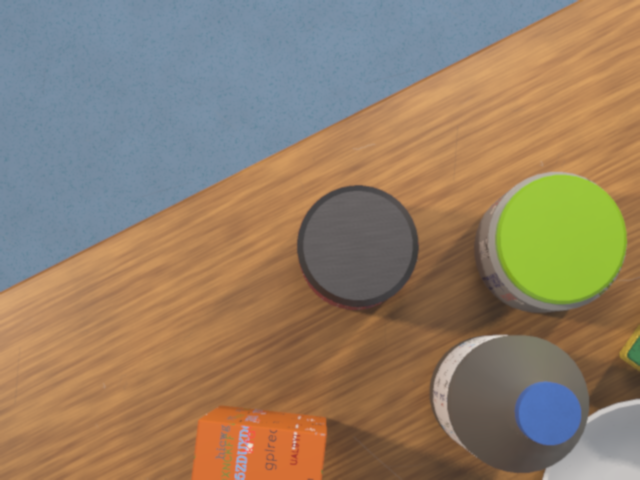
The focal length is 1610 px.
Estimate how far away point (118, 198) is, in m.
1.932
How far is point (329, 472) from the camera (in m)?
1.072
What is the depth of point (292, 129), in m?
1.937
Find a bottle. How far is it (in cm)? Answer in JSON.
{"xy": [510, 401], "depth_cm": 81.4}
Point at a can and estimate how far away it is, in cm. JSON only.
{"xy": [357, 247], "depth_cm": 97.1}
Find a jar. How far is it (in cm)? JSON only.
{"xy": [551, 243], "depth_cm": 96.4}
